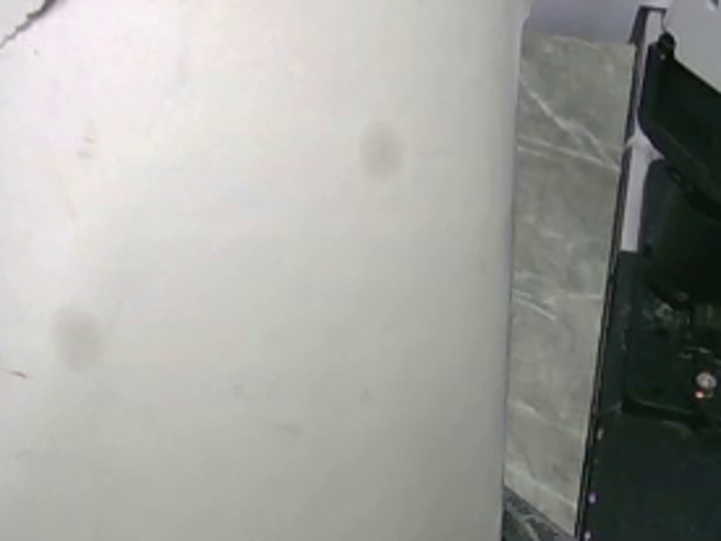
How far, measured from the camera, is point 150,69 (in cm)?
8.1

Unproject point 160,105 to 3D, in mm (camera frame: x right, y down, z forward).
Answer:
(-16, -13, 81)

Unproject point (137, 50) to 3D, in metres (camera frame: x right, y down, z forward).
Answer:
(-0.017, -0.017, 0.080)

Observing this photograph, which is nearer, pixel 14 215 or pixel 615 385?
pixel 14 215

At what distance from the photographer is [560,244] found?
1.946 ft

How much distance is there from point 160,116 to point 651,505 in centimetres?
42.4

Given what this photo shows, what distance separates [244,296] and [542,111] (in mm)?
629

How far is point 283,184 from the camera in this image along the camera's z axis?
0.272 feet

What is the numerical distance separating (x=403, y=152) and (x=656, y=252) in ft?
1.58

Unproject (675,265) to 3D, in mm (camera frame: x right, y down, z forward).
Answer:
(158, -2, 533)

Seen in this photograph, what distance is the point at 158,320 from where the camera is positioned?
8.3 centimetres

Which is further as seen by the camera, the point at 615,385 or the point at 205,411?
the point at 615,385

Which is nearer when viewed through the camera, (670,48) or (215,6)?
(215,6)

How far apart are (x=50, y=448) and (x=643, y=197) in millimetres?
573

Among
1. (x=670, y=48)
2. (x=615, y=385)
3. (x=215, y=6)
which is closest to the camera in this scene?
(x=215, y=6)

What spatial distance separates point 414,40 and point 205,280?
0.03m

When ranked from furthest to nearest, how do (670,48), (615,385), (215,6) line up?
(615,385) → (670,48) → (215,6)

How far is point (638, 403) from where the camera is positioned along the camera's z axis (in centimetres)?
49.7

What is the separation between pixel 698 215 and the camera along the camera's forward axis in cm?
50.6

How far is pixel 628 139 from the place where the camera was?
0.67m

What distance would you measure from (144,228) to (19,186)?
0.039ft

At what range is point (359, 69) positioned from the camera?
0.08 meters

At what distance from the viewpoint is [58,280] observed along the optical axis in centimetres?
8.4
